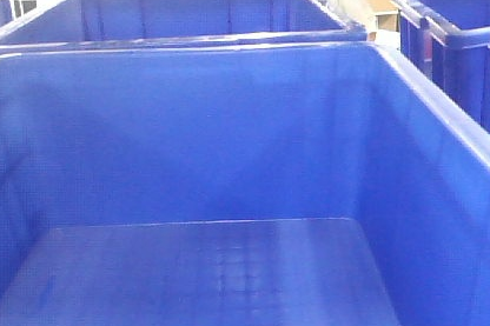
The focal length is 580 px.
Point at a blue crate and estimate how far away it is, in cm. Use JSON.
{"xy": [85, 20], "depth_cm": 86.5}
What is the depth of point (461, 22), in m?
0.86
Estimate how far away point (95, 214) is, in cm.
54.2
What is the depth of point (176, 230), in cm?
53.8
